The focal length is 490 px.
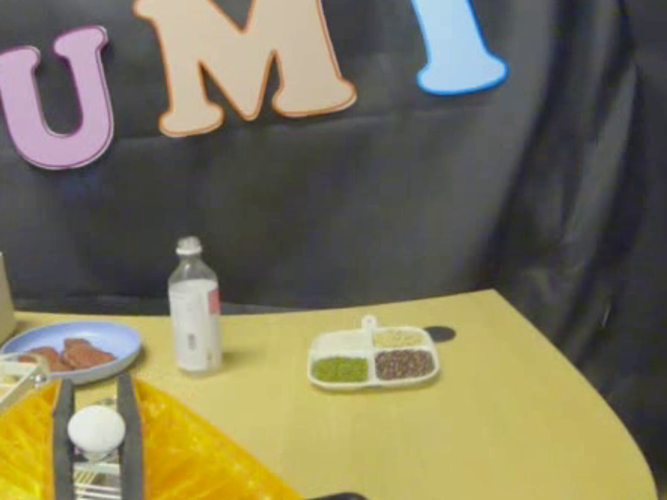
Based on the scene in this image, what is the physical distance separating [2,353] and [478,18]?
0.998 metres

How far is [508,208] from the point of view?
2.752 feet

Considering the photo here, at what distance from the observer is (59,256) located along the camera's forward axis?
890mm

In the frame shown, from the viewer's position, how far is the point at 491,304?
774 mm

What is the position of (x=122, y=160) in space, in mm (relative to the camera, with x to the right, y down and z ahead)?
(-387, -192, 841)

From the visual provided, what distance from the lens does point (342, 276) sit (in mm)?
885

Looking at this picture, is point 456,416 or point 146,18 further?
point 146,18

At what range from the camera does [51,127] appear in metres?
0.819

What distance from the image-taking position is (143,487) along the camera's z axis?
8.1 cm

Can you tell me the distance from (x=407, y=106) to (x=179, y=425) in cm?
79.5

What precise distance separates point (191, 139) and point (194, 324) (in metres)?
0.436

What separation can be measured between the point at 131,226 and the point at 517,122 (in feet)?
2.456

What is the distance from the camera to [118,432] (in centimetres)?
10.2

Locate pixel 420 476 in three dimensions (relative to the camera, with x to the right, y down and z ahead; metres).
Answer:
(0.101, 0.220, 0.390)

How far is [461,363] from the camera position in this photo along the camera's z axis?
0.594 metres

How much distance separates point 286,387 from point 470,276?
44.6 centimetres

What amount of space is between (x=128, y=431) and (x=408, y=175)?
783mm

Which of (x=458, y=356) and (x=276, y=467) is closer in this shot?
(x=276, y=467)

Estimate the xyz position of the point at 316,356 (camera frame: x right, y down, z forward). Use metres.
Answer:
(-0.012, 0.148, 0.608)

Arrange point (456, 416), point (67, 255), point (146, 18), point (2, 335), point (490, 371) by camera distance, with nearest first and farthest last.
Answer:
point (456, 416) → point (490, 371) → point (2, 335) → point (146, 18) → point (67, 255)

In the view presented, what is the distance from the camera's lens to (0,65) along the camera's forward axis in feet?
2.558

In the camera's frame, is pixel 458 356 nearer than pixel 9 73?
Yes

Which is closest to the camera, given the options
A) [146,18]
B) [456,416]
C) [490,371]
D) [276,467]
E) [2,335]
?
[276,467]
